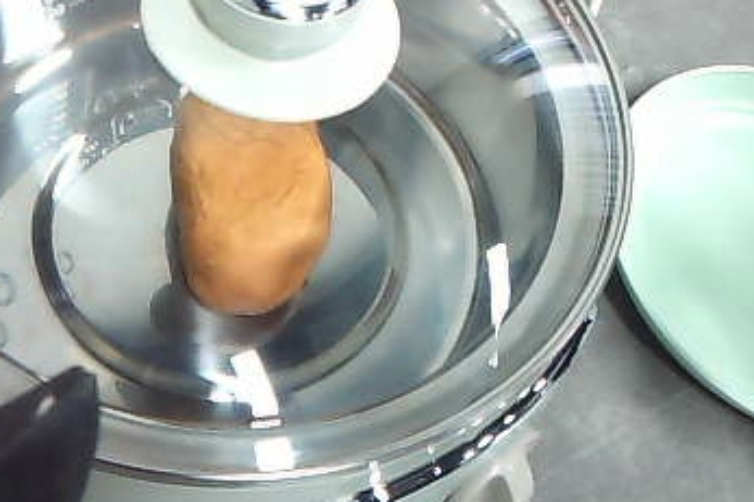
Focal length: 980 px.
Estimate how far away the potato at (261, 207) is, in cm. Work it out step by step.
Physical size ≈ 5.3 cm
Endpoints: (172, 203), (330, 211)
Size in pixels = sqrt((330 - 172)^2 + (211 - 203)^2) = 158 px
Depth = focal length * physical size / size in pixels = 980 * 5.3 / 158 = 32.9 cm
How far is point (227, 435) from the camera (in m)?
0.25
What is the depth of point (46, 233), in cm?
36.3
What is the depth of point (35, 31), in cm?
35.1
